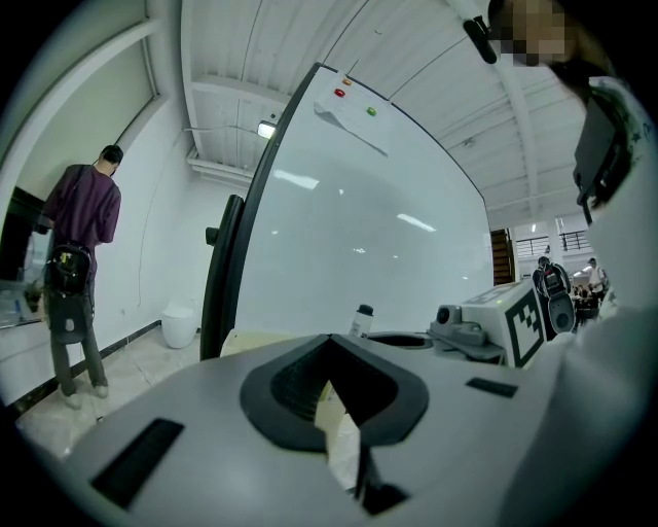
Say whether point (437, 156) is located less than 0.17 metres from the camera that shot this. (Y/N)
N
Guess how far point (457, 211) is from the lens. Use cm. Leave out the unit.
42.4
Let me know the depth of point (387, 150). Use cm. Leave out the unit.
29.0
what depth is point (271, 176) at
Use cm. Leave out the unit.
18.8
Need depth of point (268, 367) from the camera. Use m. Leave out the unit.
0.063
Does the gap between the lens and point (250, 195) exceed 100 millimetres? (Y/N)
Y
